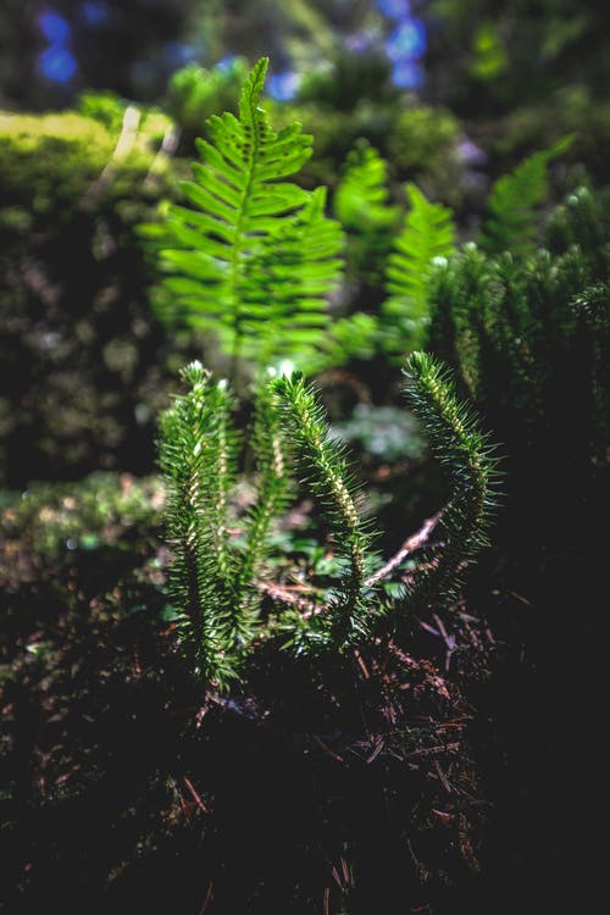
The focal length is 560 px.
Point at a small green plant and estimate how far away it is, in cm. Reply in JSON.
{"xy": [309, 447], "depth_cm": 14.7}
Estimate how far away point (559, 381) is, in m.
0.190
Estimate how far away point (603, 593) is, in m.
0.170
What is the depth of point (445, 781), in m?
0.145
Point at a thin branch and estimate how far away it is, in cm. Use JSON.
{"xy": [406, 549], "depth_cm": 17.7}
